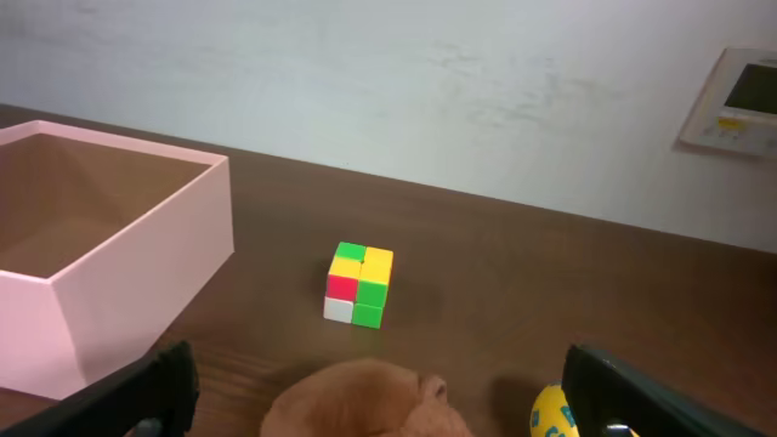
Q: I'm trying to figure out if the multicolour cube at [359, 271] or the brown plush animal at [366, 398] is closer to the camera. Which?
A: The brown plush animal.
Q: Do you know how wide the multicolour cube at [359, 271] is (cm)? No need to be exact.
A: 5 cm.
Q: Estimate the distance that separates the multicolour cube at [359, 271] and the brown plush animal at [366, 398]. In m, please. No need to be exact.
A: 0.13 m.
